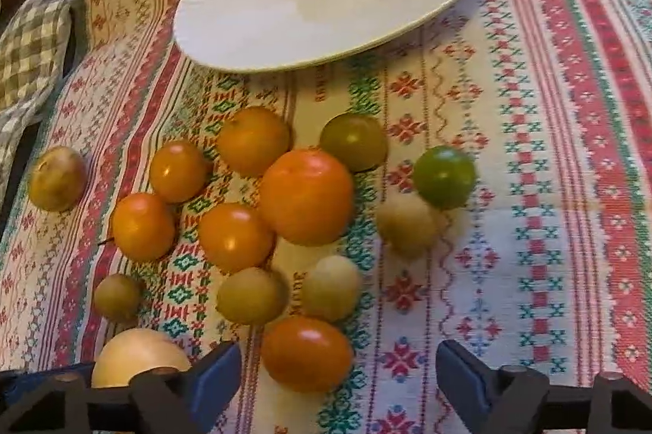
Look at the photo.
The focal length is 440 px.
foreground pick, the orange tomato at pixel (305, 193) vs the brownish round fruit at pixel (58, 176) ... The orange tomato.
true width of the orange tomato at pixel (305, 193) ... 0.04 m.
